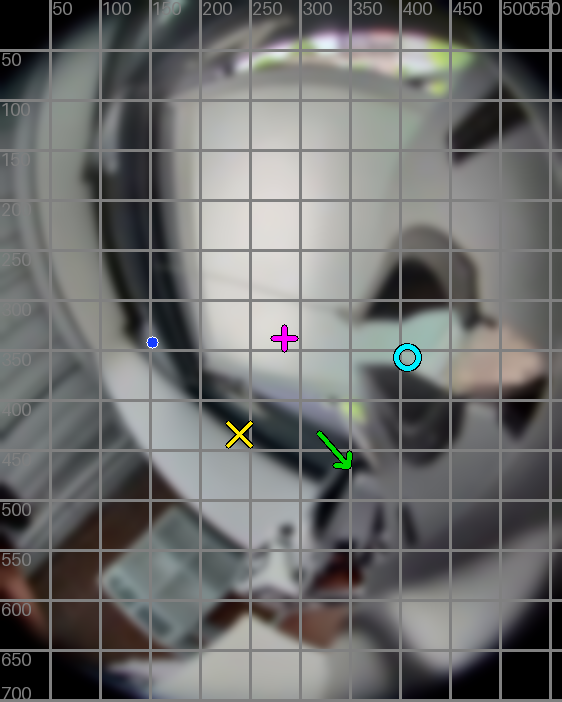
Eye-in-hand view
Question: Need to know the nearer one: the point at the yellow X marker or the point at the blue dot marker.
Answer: the point at the yellow X marker

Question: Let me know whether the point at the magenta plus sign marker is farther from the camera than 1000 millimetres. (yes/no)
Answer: no

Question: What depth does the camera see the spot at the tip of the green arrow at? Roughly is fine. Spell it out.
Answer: one hundred twenty-one millimetres

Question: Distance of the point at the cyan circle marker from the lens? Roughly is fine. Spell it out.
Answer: four hundred seven millimetres

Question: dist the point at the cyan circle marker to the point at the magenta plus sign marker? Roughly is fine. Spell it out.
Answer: three hundred sixty-nine millimetres

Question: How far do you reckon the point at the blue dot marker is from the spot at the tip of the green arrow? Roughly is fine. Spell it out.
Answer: nine hundred sixty-eight millimetres

